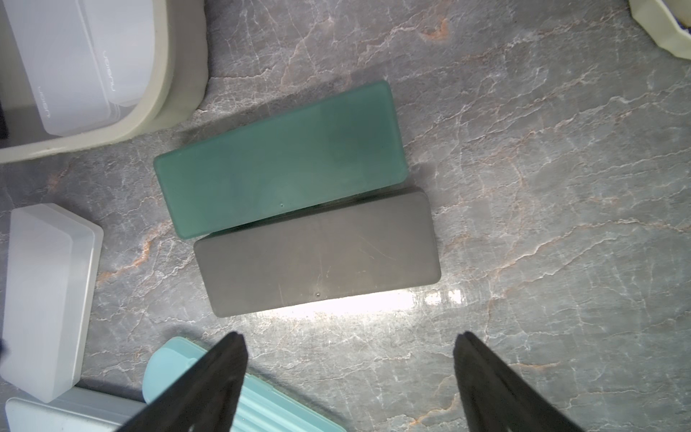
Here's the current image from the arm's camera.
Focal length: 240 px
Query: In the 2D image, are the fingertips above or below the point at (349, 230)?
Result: below
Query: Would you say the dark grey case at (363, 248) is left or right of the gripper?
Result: right
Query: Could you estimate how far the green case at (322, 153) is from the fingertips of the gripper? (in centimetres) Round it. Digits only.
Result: 12
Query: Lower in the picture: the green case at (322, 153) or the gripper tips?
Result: the gripper tips
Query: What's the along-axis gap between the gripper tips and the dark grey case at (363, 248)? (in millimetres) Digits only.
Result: 88
